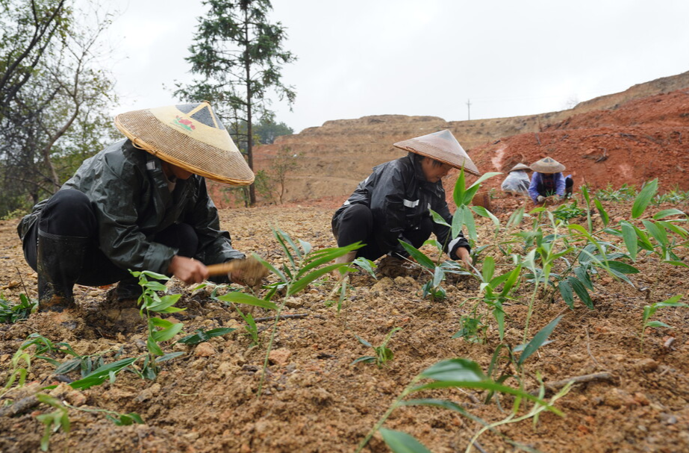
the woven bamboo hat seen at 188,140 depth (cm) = 161
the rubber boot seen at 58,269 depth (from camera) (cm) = 174
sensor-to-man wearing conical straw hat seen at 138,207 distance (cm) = 178
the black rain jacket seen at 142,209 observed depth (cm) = 180
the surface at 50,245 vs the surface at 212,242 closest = surface at 50,245
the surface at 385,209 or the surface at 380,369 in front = surface at 380,369
